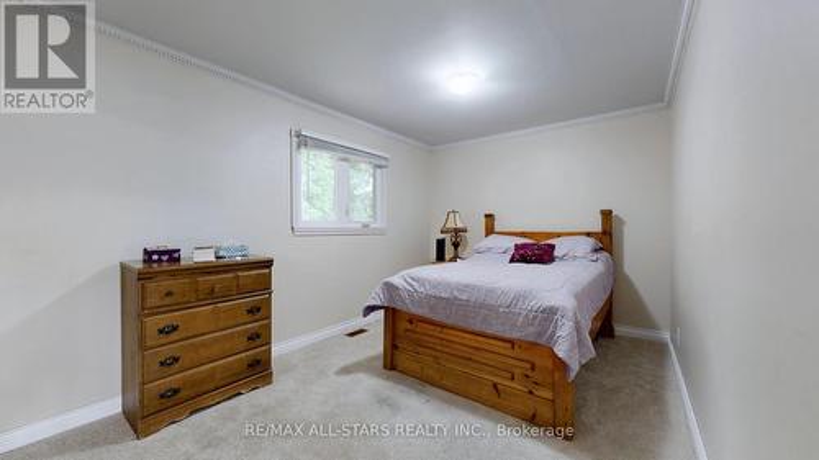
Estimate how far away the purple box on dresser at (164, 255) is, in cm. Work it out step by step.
Opposite edges: (142, 254), (181, 254)
Physical size ~ 23.4 cm
Apparent size = 181 - 142 = 39 px
Focal length ~ 340 px
Distance = focal length * physical size / apparent size = 340 * 23.4 / 39 = 204.0 cm
